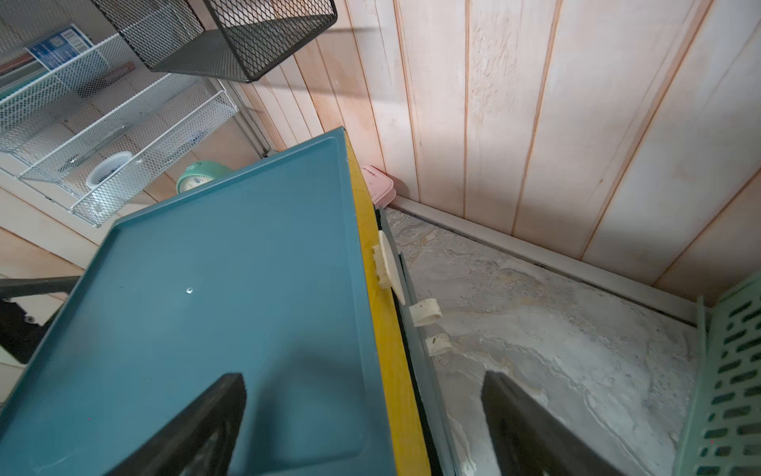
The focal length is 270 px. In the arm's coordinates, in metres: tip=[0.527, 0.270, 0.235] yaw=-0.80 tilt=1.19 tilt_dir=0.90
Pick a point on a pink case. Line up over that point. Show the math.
Pink case: pixel (379, 182)
Where the gripper would land: (367, 386)
Error right in the picture: about -0.038 m (as if seen from straight overhead; perspective puts the point's pixel right of the landing spot)
Error up in the picture: about 0.335 m
Picture right, in the arm's axes = (cos(yaw), sin(yaw)) = (cos(-0.80), sin(-0.80)) = (0.697, -0.717)
Picture up, in the arm's axes = (-sin(yaw), cos(yaw)) = (0.717, 0.697)
Move = error right * picture right + error up * picture up = -0.038 * (0.697, -0.717) + 0.335 * (0.717, 0.697) = (0.214, 0.261) m
Goal = tip + move = (0.527, 0.270) + (0.214, 0.261) = (0.741, 0.531) m
Distance to move = sqrt(0.214^2 + 0.261^2) = 0.338 m
Lined up to begin with (within 0.02 m)? 0.338 >= 0.02, so no
